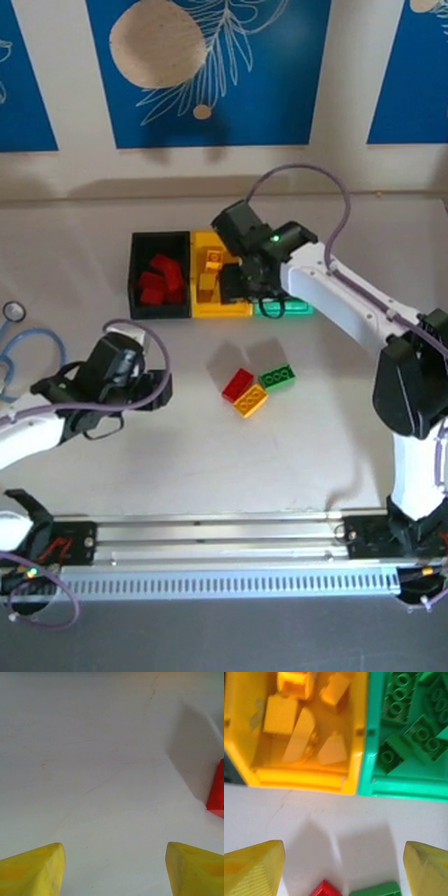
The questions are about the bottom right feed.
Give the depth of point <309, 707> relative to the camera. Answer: 22.4 centimeters
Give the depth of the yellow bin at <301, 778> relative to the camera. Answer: 19.4 centimeters
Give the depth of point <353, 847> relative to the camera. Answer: 23.3 centimeters
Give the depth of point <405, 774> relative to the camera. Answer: 22.0 centimeters
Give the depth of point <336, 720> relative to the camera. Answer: 22.1 centimeters
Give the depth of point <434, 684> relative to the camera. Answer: 19.8 centimeters
